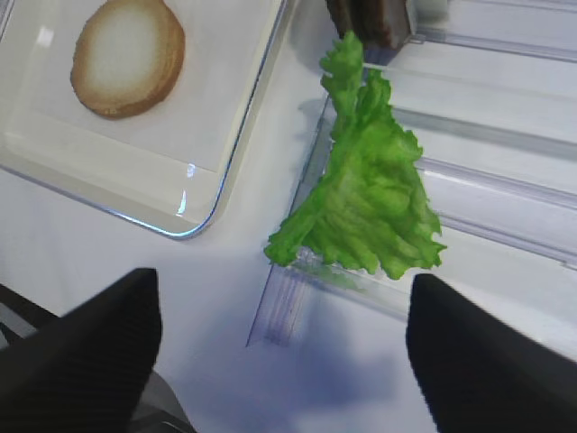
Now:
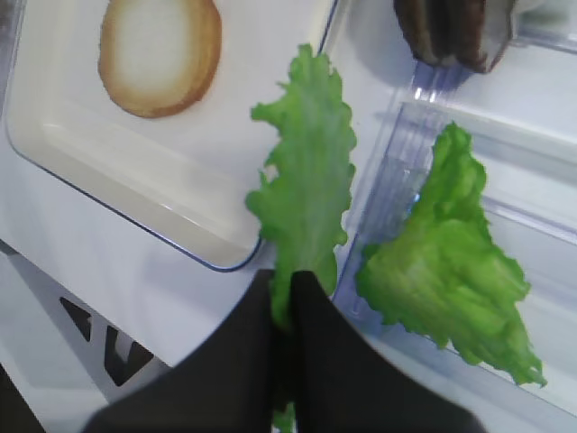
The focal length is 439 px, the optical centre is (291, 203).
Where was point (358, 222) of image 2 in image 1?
[301, 189]
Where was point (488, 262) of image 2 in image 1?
[394, 144]
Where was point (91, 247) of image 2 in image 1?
[45, 246]
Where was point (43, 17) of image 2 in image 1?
[20, 39]
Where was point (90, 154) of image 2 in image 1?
[53, 158]
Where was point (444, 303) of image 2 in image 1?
[368, 204]
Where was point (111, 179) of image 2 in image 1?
[72, 178]
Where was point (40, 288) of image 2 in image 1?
out of view
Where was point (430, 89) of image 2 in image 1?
hidden
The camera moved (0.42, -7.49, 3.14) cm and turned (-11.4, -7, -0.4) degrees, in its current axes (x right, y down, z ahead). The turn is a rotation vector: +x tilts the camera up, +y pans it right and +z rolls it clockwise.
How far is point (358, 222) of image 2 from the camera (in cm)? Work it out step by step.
Match in image 1: (301, 189)
Lens distortion: small
Without the rotation = (301, 189) rotated by (11.4, 7, 0.4) degrees = (357, 99)
Shift in y = 99 - 222 = -123 px
Pixels from centre = 99 - 203 = -104 px
Depth = (focal length * move down - pixels from centre * move ahead) / shift = (439 * (-7.49) - (-104) * 3.14) / (-123) = (-3288.11 - (-326.56)) / (-123) = -2961.55 / (-123) = 24.1 cm
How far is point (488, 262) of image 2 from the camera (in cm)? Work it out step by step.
Match in image 1: (394, 144)
Lens distortion: small
Without the rotation = (394, 144) rotated by (11.4, 7, 0.4) degrees = (460, 48)
Shift in y = 48 - 262 = -214 px
Pixels from centre = 48 - 203 = -155 px
Depth = (focal length * move down - pixels from centre * move ahead) / shift = (439 * (-7.49) - (-155) * 3.14) / (-214) = (-3288.11 - (-486.7)) / (-214) = -2801.41 / (-214) = 13.1 cm
